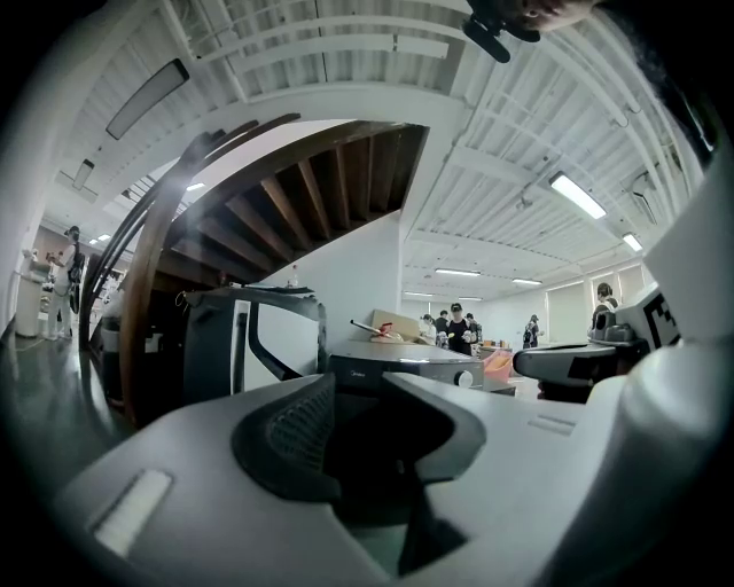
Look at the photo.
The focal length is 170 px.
I need to know if pixel x=309, y=307 is closer than 1.7 m to the camera. Answer in JSON. Answer: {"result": true}
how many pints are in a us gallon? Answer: 8 pints
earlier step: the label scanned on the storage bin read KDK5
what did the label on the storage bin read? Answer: KDK5
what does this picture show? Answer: a wide fisheye view from a gripper in a white-ceilinged room with a dark wooden staircase and a few people in the back.
nearer the camera? pixel x=452, y=171 or the staircase at x=287, y=194
Answer in JSON. Answer: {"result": "staircase at x=287, y=194"}
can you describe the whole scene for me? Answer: it's a fisheye view of a big bright room with a white beamed ceiling and long lights, with a dark wooden staircase rising on the left. a pale gripper with dark curved jaws fills the foreground, and there's a dark boxy appliance-like thing under the stairs. several people are standing around in the background.
Which one is more in the foreground, pixel x=224, y=333 or pixel x=442, y=286? Answer in JSON. Answer: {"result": "pixel x=224, y=333"}
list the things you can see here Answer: a gripper, a wooden staircase, ceiling lights, a dark boxy appliance, a cardboard-coloured panel, something pink and several people.
